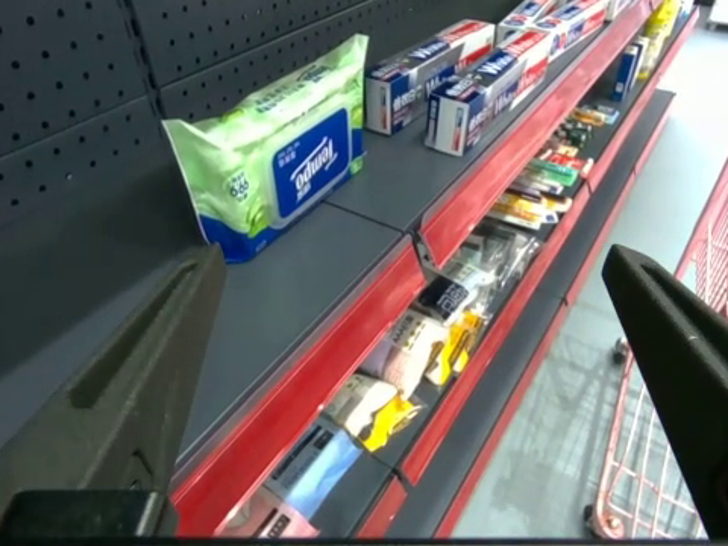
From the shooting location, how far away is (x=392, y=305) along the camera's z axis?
388mm

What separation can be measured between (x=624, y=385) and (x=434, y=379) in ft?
2.57

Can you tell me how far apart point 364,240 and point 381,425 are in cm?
41.8

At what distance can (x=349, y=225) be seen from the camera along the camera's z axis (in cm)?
42.0

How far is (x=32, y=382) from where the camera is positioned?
33.0 cm

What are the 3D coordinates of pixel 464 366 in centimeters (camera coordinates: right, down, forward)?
(16.6, 15.3, 81.6)

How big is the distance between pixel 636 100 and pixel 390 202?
132.5cm

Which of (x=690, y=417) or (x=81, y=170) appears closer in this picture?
(x=690, y=417)

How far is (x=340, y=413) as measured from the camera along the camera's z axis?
71.9cm

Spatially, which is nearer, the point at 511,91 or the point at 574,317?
the point at 511,91

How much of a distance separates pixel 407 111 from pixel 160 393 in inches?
19.34

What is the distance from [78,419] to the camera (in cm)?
7.7

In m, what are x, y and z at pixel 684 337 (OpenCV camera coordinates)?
(0.061, 0.012, 0.093)

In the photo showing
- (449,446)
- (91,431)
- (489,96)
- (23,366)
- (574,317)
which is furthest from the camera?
(574,317)

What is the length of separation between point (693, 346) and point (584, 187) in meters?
1.19

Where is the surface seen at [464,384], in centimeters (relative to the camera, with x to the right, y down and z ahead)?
(16.7, 18.4, 82.0)

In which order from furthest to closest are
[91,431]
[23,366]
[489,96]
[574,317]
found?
1. [574,317]
2. [489,96]
3. [23,366]
4. [91,431]

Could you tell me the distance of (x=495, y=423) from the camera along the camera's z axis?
3.764ft

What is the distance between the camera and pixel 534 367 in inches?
49.76

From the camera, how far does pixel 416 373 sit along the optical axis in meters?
0.76

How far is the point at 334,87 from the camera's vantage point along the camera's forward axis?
0.40m

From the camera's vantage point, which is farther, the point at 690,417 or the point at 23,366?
the point at 23,366

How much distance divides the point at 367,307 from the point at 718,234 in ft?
2.37
